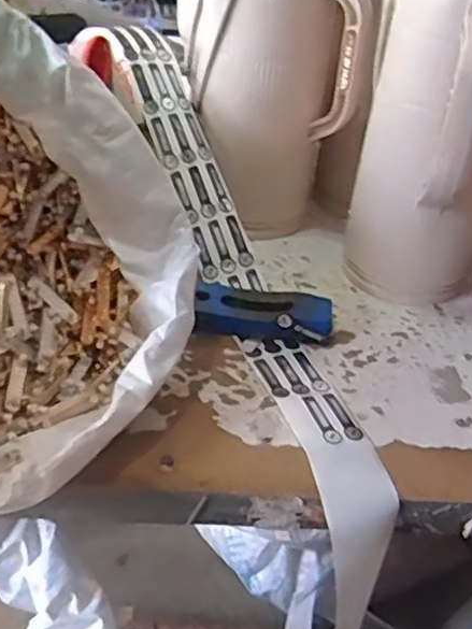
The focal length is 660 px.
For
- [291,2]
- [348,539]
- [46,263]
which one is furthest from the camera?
[291,2]

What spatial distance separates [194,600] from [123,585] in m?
0.134

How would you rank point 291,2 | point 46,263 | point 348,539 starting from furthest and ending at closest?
1. point 291,2
2. point 46,263
3. point 348,539

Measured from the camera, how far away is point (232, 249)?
2.215ft

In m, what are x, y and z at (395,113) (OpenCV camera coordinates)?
(0.144, -0.181, 0.606)

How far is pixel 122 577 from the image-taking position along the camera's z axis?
1.190 m

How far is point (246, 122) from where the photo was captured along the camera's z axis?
0.692 meters

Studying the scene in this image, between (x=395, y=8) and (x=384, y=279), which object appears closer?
(x=395, y=8)

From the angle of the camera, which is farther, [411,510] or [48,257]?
[48,257]

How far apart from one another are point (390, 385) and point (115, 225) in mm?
271

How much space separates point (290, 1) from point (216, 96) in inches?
4.55

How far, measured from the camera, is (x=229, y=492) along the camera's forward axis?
47.5 centimetres

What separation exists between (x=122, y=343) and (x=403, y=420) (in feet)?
0.788

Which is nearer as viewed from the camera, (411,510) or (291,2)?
(411,510)

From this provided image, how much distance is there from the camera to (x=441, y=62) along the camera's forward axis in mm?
552

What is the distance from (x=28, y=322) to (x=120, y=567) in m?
0.819

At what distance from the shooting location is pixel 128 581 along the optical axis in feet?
3.889

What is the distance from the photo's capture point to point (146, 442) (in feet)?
1.628

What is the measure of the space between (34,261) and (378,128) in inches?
13.37

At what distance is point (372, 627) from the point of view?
1000mm

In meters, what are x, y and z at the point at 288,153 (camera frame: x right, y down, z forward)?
(0.056, -0.170, 0.708)

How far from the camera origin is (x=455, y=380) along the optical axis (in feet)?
1.931

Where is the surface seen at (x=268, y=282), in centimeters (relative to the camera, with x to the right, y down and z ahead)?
(3.4, -3.3, 68.9)
